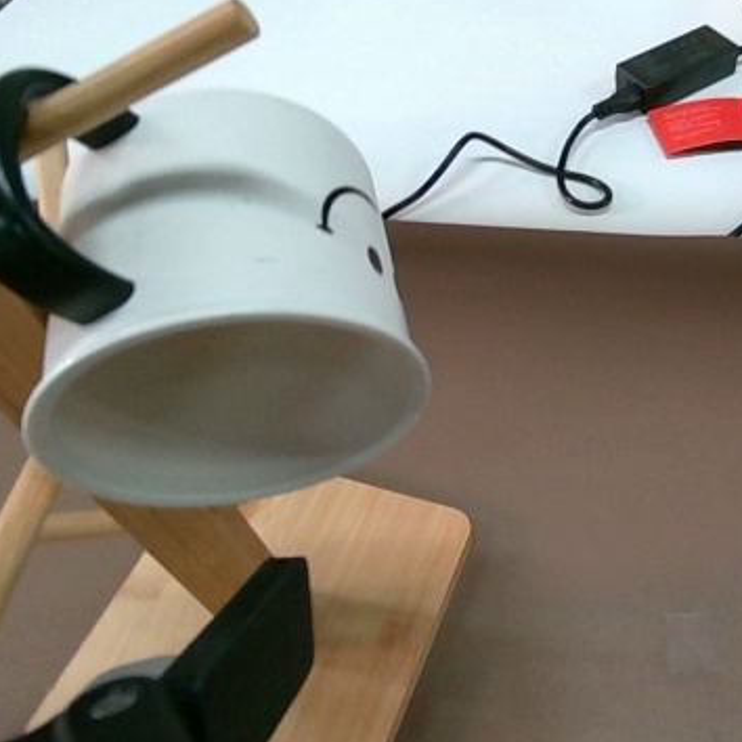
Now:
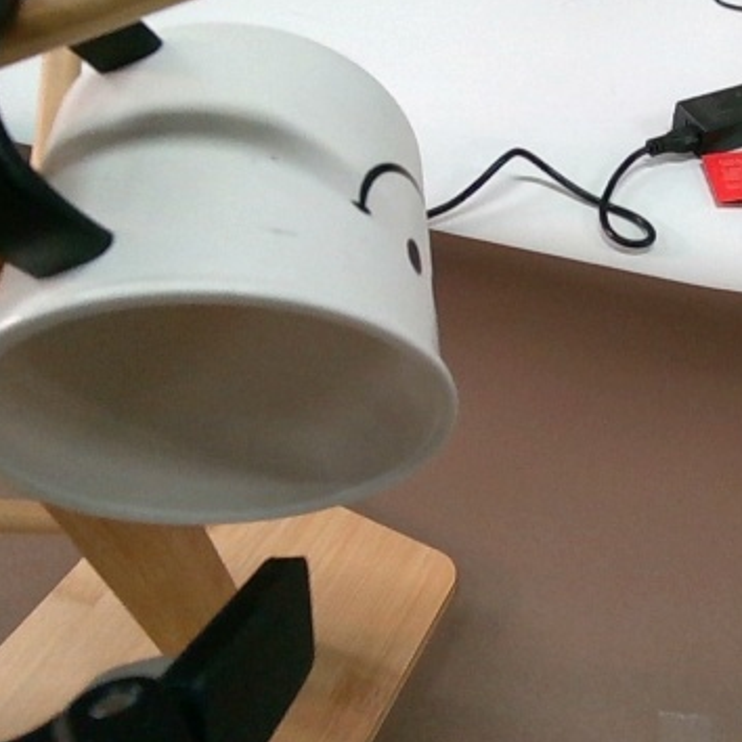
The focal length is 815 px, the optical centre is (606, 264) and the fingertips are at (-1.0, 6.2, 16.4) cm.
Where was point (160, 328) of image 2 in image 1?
[178, 349]
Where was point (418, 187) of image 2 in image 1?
[371, 201]
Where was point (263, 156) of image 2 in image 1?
[238, 200]
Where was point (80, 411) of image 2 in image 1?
[128, 426]
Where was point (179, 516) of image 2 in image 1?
[221, 498]
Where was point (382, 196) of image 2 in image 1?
[341, 216]
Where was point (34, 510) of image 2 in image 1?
[98, 516]
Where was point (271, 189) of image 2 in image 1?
[250, 226]
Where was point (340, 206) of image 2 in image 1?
[307, 230]
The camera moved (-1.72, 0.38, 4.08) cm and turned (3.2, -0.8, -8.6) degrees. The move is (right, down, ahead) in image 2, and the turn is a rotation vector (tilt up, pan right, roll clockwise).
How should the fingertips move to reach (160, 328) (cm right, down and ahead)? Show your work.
Same point in image 1: (178, 349)
Lens distortion: small
Corrected for the turn = (178, 349) rotated by (-3.2, 0.8, 8.6) degrees = (179, 330)
Parallax in x = 179 - 160 = 19 px
Pixels from centre = 179 - 606 = -427 px
Depth = (focal length * move right - pixels from centre * move ahead) / parallax = (815 * (-1.72) - (-427) * 4.08) / 19 = (-1401.8 - (-1742.16)) / 19 = 340.36 / 19 = 17.9 cm
Right of the camera = (x - centre x) * depth / focal length = (160 - 606) * 17.9 / 815 = -9.8 cm
Down from the camera = (y - centre y) * depth / focal length = (328 - 264) * 17.9 / 815 = 1.4 cm
From the fingertips = (right, down, depth) - fingertips = (-9.8, 1.4, 17.9) - (-1.0, 6.2, 16.4) = (-8.8, -4.8, 1.5) cm
Between the fingers? no
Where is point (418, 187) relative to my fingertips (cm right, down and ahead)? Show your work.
Same point in image 1: (371, 201)
Lens distortion: small
Corrected for the turn = (371, 201) rotated by (-3.2, 0.8, 8.6) degrees = (393, 213)
Parallax in y = 213 - 187 = 26 px
Pixels from centre = 213 - 264 = -51 px
Depth = (focal length * move down - pixels from centre * move ahead) / parallax = (815 * 0.38 - (-51) * 4.08) / 26 = (309.7 - (-208.08)) / 26 = 517.78 / 26 = 19.9 cm
Right of the camera = (x - centre x) * depth / focal length = (418 - 606) * 19.9 / 815 = -4.6 cm
Down from the camera = (y - centre y) * depth / focal length = (187 - 264) * 19.9 / 815 = -1.9 cm
From the fingertips = (right, down, depth) - fingertips = (-4.6, -1.9, 19.9) - (-1.0, 6.2, 16.4) = (-3.6, -8.1, 3.5) cm
Between the fingers? no
